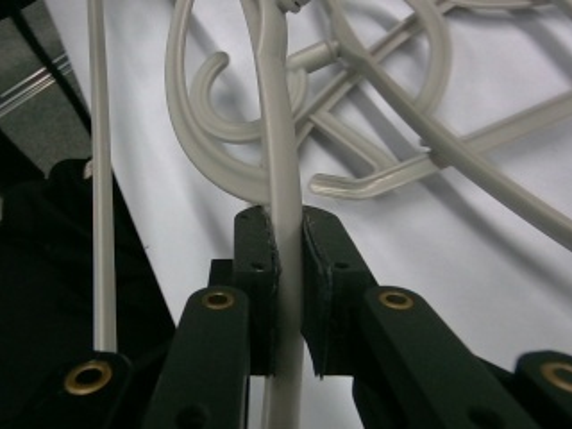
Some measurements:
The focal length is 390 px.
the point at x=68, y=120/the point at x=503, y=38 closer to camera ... The point at x=503, y=38
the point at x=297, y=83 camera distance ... 20.3 cm
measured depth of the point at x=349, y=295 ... 7.2 cm
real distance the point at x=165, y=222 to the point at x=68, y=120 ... 123.6 cm
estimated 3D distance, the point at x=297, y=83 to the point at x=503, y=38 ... 11.1 cm
